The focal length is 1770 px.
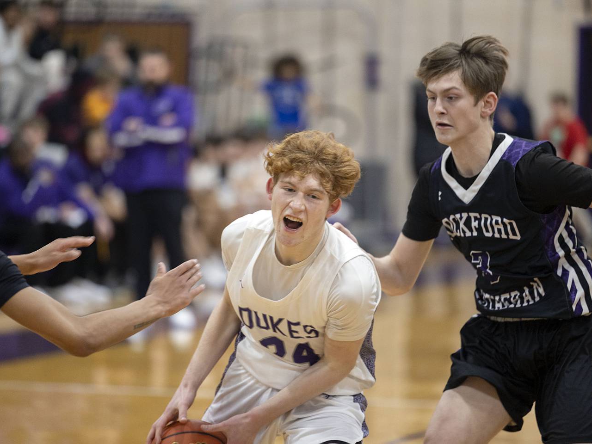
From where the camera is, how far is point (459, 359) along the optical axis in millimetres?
6934

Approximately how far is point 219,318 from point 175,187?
9430mm

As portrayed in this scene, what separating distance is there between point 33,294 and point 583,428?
1.93m

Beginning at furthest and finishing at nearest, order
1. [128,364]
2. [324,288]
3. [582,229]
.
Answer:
[582,229], [128,364], [324,288]

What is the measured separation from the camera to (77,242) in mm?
6367

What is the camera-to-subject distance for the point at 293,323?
6.21m

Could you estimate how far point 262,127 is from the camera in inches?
985

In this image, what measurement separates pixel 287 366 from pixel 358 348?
0.40m

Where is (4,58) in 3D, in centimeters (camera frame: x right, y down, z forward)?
(-319, -179, 1940)

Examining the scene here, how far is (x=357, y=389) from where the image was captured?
654 centimetres

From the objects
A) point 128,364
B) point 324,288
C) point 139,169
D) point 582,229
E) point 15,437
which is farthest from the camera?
point 582,229

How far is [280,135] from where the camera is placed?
78.1ft

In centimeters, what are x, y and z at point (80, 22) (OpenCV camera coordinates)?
(-313, -289, 2567)

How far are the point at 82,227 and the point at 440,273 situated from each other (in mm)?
5973

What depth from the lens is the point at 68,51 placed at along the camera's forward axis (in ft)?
72.0

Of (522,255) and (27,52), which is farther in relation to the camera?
(27,52)

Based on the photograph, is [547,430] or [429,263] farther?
[429,263]

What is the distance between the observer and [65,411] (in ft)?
32.6

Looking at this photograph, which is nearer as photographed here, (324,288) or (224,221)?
(324,288)

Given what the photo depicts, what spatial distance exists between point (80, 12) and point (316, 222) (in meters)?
20.2

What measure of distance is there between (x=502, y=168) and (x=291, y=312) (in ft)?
3.21

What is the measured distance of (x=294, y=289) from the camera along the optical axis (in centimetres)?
613

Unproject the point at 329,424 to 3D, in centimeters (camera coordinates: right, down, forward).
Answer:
(12, 71, 619)
